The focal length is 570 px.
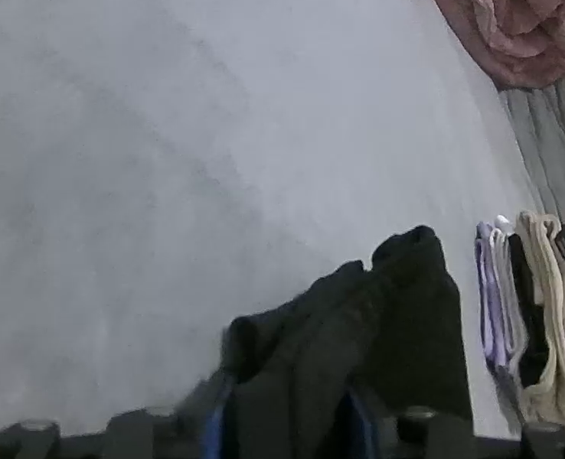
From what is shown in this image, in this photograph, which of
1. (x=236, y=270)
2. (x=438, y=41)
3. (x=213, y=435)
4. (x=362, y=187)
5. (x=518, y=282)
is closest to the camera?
(x=213, y=435)

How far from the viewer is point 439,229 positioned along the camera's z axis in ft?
1.34

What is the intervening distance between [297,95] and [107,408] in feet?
0.62

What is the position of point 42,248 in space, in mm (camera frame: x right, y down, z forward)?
(-54, 4, 122)

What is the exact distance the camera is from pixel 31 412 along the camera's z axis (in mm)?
105

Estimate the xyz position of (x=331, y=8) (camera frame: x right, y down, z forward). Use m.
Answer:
(0.033, -0.154, 0.375)

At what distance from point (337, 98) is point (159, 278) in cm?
20.0

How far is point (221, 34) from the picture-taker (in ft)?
0.76

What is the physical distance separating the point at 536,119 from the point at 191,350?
3.455 feet

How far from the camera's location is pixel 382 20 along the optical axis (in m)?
0.50

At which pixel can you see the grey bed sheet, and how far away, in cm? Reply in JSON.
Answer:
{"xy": [26, 58], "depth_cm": 13.5}

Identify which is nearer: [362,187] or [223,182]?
[223,182]

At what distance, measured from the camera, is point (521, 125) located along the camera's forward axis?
1040 mm

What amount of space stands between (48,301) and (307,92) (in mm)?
197

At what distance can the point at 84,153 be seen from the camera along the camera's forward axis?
5.63 inches

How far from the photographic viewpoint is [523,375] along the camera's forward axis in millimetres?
400

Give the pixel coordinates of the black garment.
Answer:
[370,318]

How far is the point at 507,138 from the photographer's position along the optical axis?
869mm

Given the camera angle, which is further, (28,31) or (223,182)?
(223,182)
